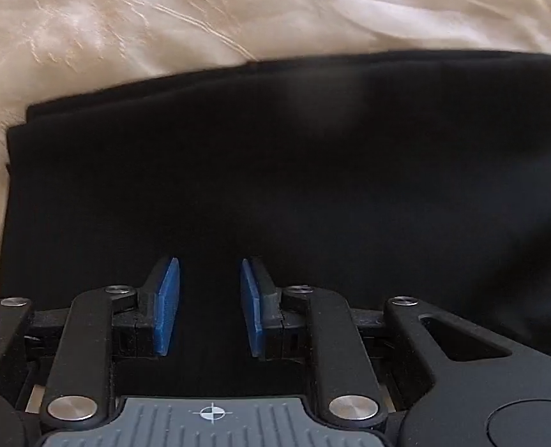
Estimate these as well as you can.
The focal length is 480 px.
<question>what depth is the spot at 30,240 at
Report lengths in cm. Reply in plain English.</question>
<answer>Relative to the camera, the spot at 30,240 sits at a depth of 22.0 cm.</answer>
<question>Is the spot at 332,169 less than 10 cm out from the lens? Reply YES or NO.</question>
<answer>NO</answer>
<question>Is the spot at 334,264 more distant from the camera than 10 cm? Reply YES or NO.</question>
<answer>YES</answer>
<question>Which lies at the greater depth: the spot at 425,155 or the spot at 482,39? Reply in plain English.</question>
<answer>Comparing the spot at 425,155 with the spot at 482,39, the object at greater depth is the spot at 482,39.</answer>
